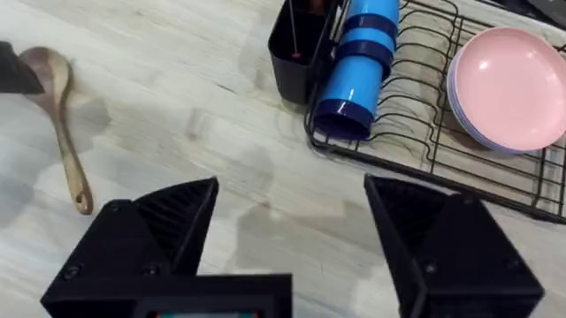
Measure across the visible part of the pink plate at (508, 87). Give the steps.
True size ≈ 17.8 cm
Edge pixels: (506, 26), (506, 152)
Size in pixels = 152 - 26 = 126 px
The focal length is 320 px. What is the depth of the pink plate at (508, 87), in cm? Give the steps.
Distance = focal length · true size / size in pixels = 320 · 17.8 / 126 = 45.2 cm
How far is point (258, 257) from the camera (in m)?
0.428
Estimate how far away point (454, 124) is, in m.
0.481
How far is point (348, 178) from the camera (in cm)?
45.6
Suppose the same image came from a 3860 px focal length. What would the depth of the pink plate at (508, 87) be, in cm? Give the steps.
Distance = focal length · true size / size in pixels = 3860 · 17.8 / 126 = 545.3 cm
